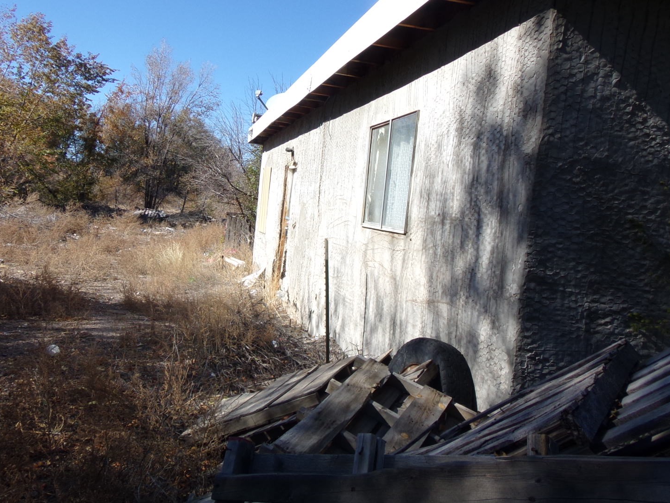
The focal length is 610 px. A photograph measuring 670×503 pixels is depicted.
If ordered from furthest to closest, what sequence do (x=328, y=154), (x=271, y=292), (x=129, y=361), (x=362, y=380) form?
(x=271, y=292)
(x=328, y=154)
(x=129, y=361)
(x=362, y=380)

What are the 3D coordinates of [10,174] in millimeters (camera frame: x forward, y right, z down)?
(22040, -11686, -2769)

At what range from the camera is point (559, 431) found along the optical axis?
2051mm

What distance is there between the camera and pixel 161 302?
802cm

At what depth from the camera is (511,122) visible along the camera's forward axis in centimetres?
355

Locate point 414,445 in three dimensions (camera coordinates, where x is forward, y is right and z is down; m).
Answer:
(2.98, 0.39, 0.95)

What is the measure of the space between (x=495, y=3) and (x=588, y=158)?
1236 millimetres

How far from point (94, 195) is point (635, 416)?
91.5ft

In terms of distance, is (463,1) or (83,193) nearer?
(463,1)

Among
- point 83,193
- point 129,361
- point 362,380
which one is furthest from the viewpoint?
point 83,193

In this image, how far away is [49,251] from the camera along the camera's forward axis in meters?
12.4

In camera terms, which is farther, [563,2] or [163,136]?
[163,136]

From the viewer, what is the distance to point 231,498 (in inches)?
79.0

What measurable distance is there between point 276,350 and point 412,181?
231 centimetres

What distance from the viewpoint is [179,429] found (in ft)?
13.7

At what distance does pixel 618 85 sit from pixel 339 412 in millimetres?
2352

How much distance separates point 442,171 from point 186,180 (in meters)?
21.7

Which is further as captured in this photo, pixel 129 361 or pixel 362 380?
pixel 129 361

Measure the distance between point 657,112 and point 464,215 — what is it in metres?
1.24

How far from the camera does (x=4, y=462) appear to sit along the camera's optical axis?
324 cm

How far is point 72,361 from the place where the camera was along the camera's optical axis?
5.06 meters

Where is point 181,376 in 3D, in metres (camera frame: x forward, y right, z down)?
(4.56, -1.15, 0.93)

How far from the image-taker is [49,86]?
2444 centimetres
